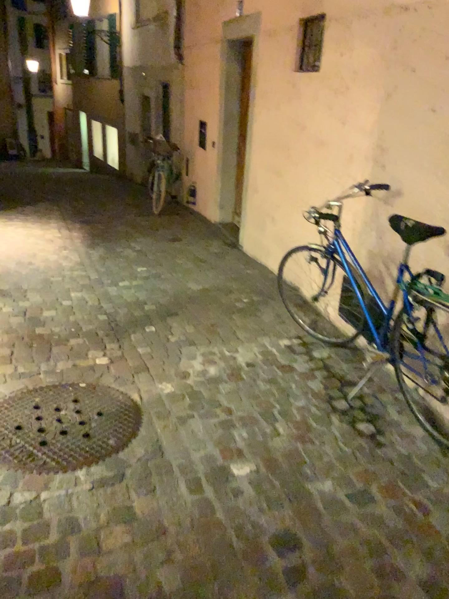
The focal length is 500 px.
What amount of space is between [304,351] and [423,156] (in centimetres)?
128

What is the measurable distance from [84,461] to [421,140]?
2.15 metres

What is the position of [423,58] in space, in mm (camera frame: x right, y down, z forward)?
(964, -1131, 2404)

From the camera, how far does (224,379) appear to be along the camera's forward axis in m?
2.69

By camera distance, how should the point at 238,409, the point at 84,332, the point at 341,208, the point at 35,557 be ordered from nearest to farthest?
the point at 35,557 < the point at 238,409 < the point at 341,208 < the point at 84,332

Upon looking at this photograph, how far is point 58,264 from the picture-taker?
178 inches

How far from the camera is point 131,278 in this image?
4.26m

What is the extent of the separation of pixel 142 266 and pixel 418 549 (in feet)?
11.2

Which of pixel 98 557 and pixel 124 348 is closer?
pixel 98 557

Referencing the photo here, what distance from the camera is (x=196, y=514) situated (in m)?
1.73

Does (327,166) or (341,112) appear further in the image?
(327,166)

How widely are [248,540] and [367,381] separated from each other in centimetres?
131

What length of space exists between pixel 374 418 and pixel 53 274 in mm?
2981

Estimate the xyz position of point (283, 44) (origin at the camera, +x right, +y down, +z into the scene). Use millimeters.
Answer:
(494, -2067, 4145)

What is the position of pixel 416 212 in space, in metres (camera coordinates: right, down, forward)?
(0.97, -0.40, 2.51)

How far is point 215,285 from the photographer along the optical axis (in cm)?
415

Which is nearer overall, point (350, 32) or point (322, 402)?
point (322, 402)

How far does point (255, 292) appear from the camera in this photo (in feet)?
13.2

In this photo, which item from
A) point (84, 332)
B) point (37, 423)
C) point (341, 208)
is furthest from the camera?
point (84, 332)

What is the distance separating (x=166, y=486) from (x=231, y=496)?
0.25 metres

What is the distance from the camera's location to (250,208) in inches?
194

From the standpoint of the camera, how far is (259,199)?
4.75 meters

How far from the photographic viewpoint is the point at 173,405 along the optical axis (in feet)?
7.95
